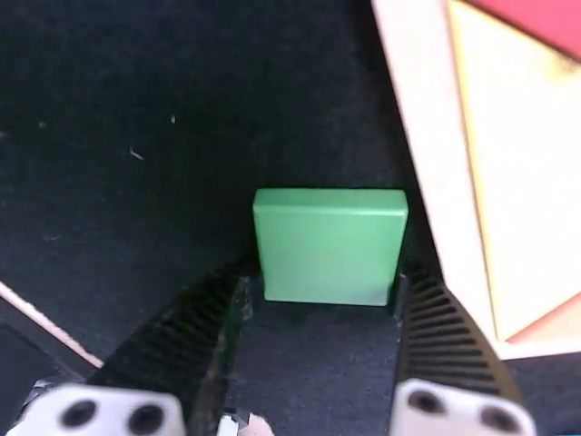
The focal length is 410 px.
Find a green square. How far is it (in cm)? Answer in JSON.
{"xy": [329, 246], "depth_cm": 10.5}
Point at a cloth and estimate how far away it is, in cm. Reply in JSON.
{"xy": [137, 91], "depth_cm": 8.8}
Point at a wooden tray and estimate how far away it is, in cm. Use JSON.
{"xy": [412, 136], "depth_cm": 8.1}
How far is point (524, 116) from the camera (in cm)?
7.7
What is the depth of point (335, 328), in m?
0.139
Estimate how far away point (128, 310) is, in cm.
14.2
